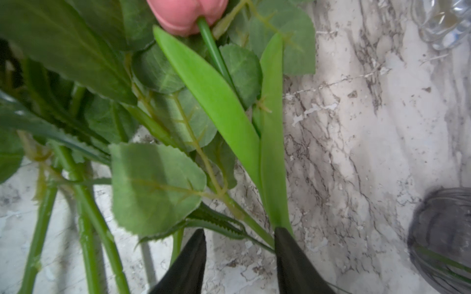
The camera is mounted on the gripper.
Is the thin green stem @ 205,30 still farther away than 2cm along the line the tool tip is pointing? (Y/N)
Y
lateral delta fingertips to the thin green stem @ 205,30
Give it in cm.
left by 1.7cm
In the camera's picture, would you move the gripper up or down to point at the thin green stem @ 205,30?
up
